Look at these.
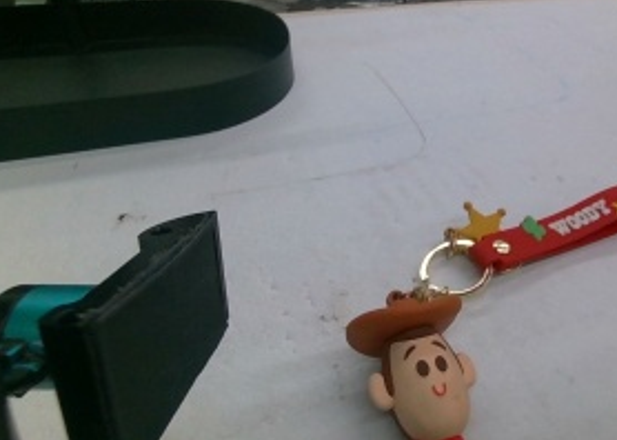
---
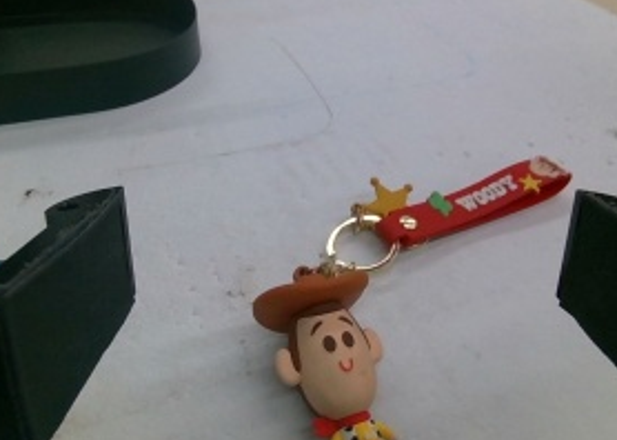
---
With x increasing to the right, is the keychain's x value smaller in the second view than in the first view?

Yes

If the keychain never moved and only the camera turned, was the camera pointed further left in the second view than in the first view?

No

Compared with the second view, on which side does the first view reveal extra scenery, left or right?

Left

